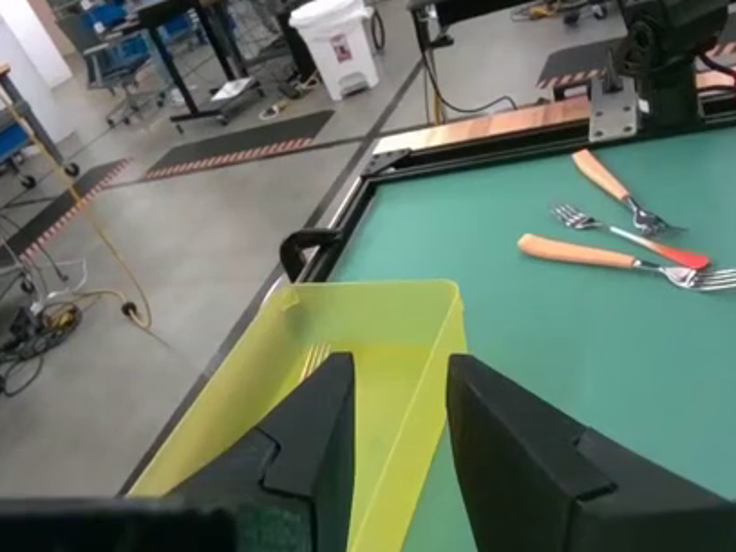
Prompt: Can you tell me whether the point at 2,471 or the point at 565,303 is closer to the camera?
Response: The point at 565,303, it seems.

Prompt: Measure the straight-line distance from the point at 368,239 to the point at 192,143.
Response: About 4.26 m apart.

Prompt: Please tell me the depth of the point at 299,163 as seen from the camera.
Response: The point at 299,163 sits about 3.51 m away.

